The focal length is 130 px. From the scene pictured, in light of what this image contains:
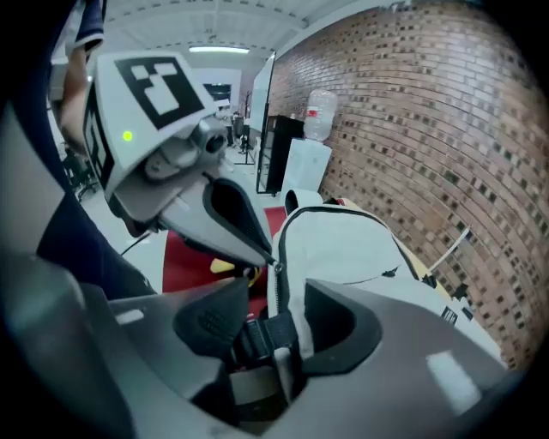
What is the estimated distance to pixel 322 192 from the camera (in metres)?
1.41

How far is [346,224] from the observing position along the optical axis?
21.9cm

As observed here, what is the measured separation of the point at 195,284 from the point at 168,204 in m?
0.17

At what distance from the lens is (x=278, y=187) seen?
5.929ft

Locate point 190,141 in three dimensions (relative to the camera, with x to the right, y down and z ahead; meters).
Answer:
(-0.079, -0.067, 0.095)

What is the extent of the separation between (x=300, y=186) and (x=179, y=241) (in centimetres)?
110.3

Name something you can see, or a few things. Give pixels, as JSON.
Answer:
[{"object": "strap", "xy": [268, 332]}]

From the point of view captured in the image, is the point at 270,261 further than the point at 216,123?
Yes

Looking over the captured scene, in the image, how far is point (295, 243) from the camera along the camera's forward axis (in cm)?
17.4

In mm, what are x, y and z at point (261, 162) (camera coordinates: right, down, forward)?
(-191, -609, 1401)

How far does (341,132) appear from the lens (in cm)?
100.9

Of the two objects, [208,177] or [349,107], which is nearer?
[208,177]

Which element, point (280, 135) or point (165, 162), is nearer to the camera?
point (165, 162)

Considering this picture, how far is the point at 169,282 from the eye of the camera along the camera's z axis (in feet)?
0.56

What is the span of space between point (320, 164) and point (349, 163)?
261 millimetres

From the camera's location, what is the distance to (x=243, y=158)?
2.97 meters

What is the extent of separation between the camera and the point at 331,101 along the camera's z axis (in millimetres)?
797

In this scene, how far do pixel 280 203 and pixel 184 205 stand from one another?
1619 mm
